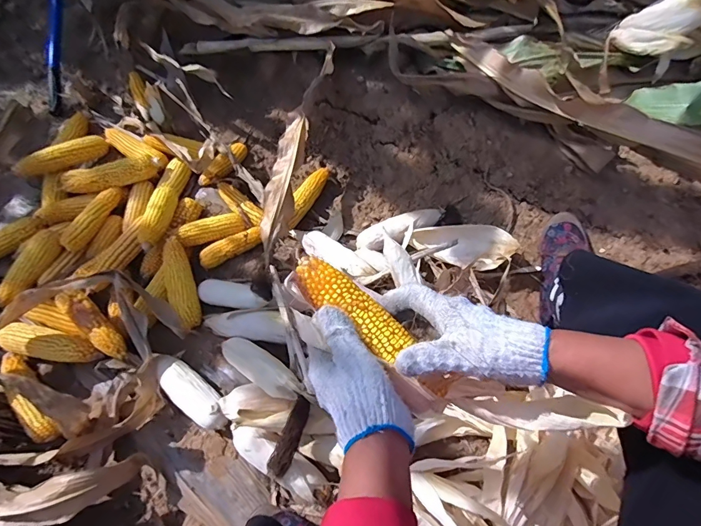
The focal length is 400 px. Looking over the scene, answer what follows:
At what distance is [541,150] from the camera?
0.857 meters

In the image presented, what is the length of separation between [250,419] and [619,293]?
0.575m

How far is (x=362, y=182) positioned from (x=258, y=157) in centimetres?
27.4

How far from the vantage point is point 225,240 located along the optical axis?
2.733 feet

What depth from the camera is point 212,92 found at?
1002 millimetres

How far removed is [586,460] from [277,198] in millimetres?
704

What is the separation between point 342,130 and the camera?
0.984 metres

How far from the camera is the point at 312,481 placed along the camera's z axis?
65.3 cm

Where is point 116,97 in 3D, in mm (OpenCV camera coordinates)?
(-629, -446, 1063)

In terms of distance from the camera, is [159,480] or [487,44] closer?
[159,480]

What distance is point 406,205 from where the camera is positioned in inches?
35.99

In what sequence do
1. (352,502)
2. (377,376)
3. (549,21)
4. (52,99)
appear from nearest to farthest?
(352,502) < (377,376) < (549,21) < (52,99)

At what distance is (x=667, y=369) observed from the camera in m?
0.287

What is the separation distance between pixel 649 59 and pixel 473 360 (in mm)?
890

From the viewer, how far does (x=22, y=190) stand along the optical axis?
95.3 centimetres

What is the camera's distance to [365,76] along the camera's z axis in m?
0.969

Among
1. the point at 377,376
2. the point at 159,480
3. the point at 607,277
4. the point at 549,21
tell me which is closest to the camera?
the point at 377,376

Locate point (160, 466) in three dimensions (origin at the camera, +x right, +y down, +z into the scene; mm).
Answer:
(-332, 357, 693)

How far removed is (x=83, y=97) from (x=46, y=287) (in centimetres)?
60.8

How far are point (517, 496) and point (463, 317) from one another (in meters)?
0.423

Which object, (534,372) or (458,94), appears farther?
(458,94)

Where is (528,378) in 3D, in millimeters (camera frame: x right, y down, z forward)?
(148, 95, 328)

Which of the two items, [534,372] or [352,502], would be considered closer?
[352,502]
